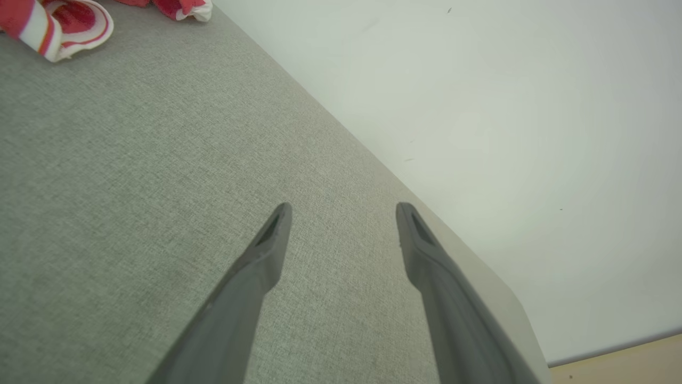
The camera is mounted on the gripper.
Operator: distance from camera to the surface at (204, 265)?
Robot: 16.3 centimeters.
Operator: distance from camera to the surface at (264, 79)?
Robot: 33.3 centimeters.
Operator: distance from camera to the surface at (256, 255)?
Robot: 8.1 centimeters.
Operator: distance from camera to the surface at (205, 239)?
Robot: 17.1 centimeters.
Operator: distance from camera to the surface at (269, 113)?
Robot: 29.1 centimeters.
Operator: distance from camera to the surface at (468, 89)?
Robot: 52.5 centimeters.
